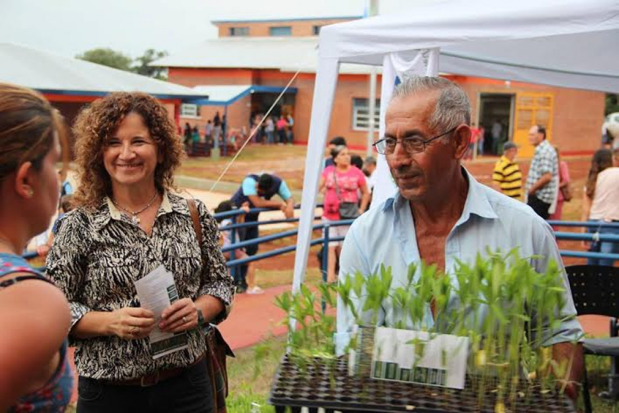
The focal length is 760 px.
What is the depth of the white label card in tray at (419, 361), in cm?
169.1
